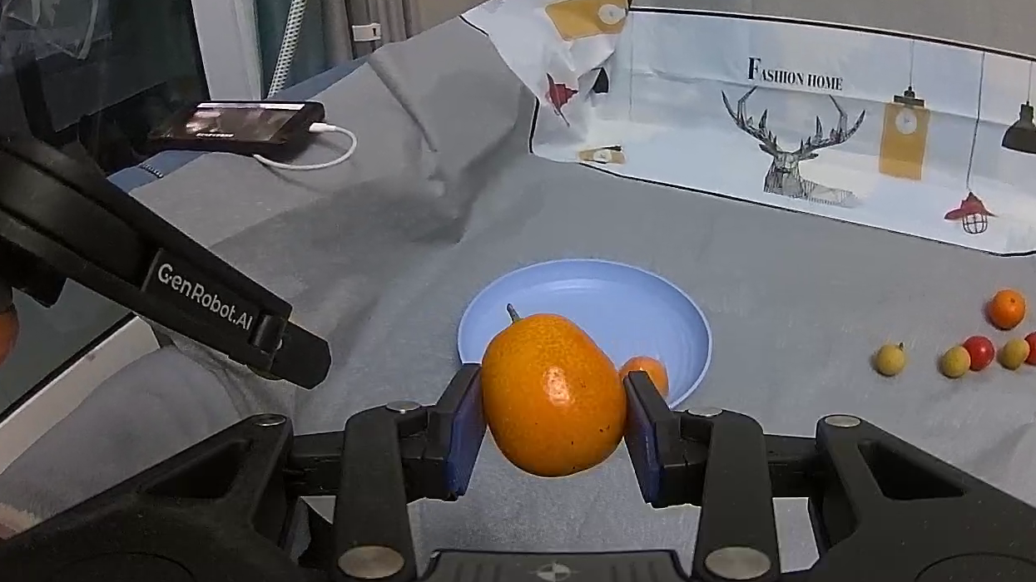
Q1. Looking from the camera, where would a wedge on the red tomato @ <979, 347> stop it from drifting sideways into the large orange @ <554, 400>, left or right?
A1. left

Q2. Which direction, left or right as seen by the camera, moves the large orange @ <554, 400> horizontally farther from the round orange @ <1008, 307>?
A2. left

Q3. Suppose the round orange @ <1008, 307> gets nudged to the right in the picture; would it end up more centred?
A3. no

